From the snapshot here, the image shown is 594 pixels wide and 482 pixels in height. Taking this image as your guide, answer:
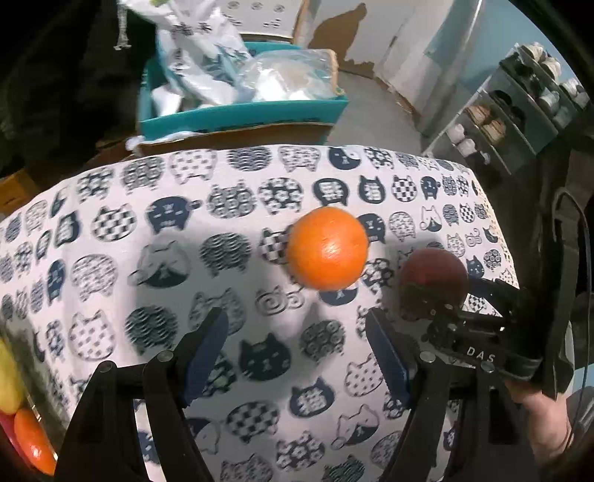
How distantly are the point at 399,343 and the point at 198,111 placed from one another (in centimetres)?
32.6

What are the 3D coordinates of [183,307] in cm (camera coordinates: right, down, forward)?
(-8.2, 4.2, 14.9)

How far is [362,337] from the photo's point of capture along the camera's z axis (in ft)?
0.61

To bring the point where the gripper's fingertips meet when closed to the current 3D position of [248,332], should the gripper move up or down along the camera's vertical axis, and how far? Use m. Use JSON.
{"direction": "down", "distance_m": 0.027}

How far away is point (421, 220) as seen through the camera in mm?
257

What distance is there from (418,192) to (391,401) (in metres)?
0.24

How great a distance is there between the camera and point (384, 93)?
1230 mm

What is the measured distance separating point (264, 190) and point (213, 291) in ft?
0.33

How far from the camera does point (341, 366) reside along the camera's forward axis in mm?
171

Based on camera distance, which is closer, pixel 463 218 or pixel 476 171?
pixel 463 218

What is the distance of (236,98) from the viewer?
30.6 cm

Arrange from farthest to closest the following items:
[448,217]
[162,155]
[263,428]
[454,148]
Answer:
[454,148], [448,217], [162,155], [263,428]

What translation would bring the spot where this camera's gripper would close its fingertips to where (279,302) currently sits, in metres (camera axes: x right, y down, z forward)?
(-0.012, 0.007, 0.047)

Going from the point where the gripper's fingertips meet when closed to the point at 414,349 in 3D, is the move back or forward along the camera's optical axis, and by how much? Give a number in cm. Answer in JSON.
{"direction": "back", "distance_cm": 5.7}

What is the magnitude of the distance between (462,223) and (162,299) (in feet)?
1.27

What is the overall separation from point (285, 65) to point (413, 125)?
123.4cm

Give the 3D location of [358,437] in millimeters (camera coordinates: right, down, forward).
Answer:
(56, 164, 144)

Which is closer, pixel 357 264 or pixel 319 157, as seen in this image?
pixel 357 264

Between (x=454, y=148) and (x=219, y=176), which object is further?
(x=454, y=148)

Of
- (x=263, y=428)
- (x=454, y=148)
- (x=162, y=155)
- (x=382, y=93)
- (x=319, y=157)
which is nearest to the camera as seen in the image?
(x=263, y=428)

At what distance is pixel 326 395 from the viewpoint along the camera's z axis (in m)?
0.16

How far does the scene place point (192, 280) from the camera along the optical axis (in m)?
0.16

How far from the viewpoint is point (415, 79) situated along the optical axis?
1056 mm

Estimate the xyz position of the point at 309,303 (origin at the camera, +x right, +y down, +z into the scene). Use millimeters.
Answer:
(11, 44, 185)

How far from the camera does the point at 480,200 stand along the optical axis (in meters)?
0.30

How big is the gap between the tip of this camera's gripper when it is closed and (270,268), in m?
0.06

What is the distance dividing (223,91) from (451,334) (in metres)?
0.42
